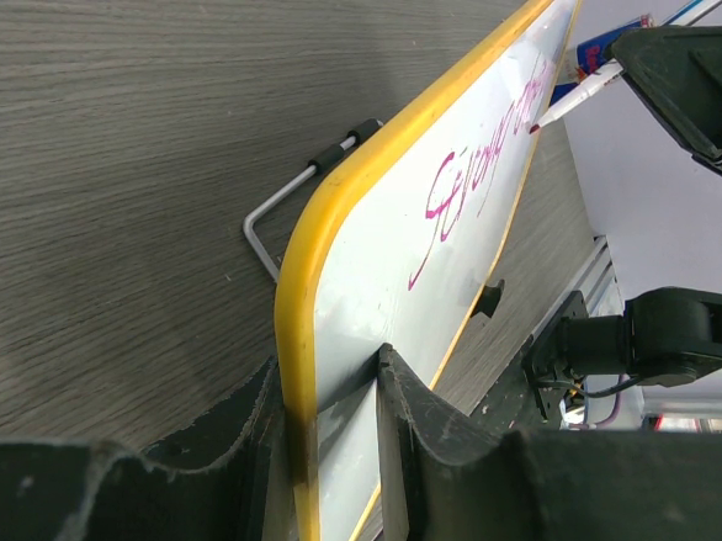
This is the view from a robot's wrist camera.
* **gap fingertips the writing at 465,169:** 7 centimeters.
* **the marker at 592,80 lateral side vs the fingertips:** Right.
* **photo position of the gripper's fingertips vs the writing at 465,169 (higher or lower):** Lower.
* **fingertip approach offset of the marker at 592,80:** 18 centimeters.
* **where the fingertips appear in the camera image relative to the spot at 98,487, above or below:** Above.
